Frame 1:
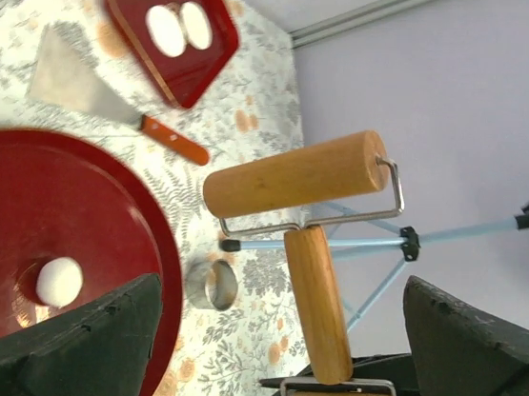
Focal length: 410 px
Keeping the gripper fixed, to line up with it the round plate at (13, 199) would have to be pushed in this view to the right.
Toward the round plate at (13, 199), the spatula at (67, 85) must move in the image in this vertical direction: down.
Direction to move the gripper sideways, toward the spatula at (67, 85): left.
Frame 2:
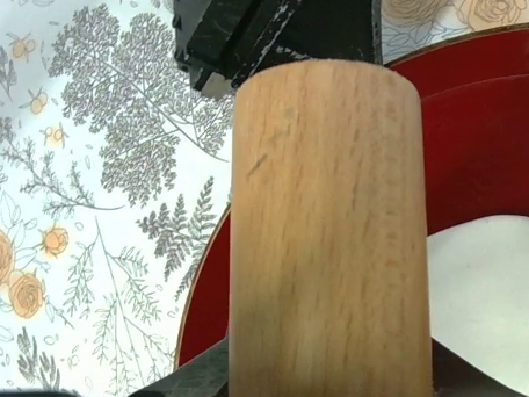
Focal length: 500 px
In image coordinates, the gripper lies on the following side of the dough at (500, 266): left.
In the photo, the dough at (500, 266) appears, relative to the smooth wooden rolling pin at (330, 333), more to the right.
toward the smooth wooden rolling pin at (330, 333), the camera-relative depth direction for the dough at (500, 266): closer
